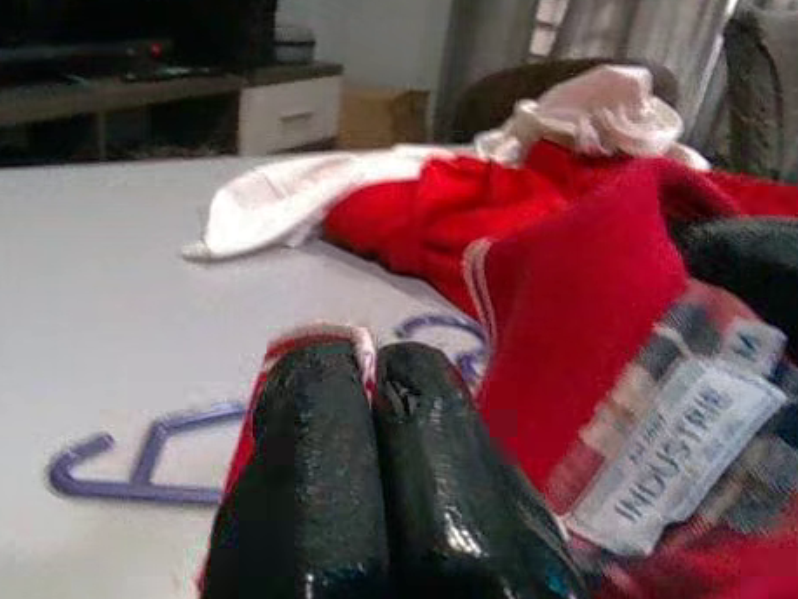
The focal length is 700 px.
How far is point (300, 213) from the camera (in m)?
0.523
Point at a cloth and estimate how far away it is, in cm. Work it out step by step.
Pixel: (605, 112)
Edge pixels: (591, 154), (593, 69)
Apparent size = √((593 - 591)² + (154 - 69)²) = 85 px
True size ≈ 6.1 cm
Distance from the camera = focal length × true size / apparent size = 700 × 6.1 / 85 = 50.2 cm
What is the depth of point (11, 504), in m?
0.260
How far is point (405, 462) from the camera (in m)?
0.067
